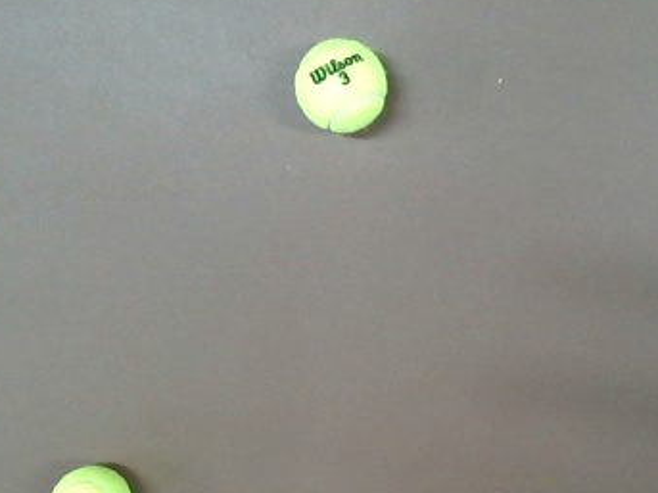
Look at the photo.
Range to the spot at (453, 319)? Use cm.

62.0 cm.

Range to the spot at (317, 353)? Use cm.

64.2 cm.

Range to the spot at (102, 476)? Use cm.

65.4 cm.

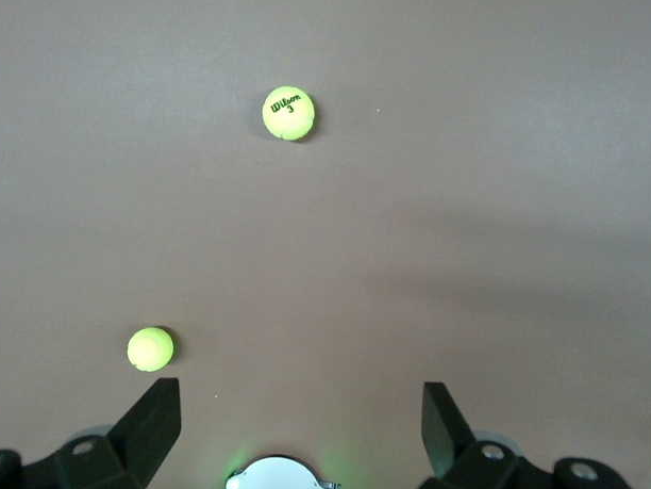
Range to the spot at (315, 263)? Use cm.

63.3 cm.

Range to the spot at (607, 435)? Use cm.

68.0 cm.

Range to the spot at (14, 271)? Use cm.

65.9 cm.

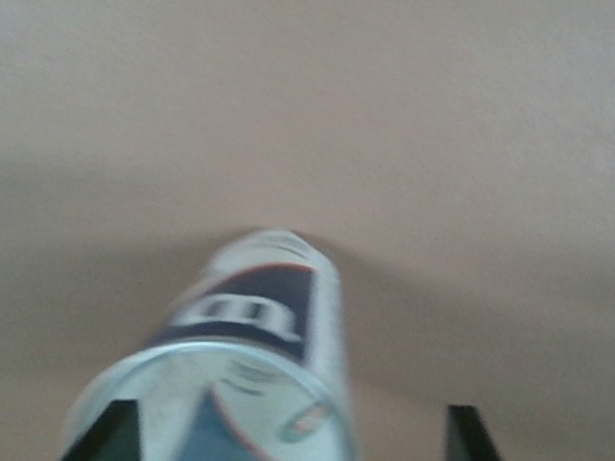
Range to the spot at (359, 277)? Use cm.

36.8 cm.

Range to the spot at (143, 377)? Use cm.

17.1 cm.

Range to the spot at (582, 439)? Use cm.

38.0 cm.

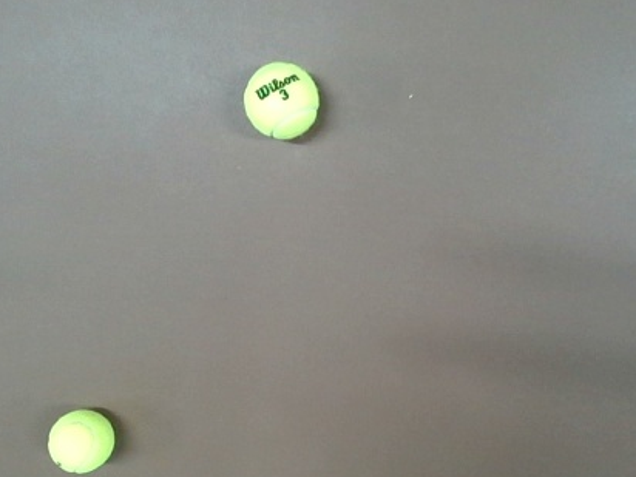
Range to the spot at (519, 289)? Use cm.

61.1 cm.

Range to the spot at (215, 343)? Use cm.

64.4 cm.

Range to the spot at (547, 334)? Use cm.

61.5 cm.

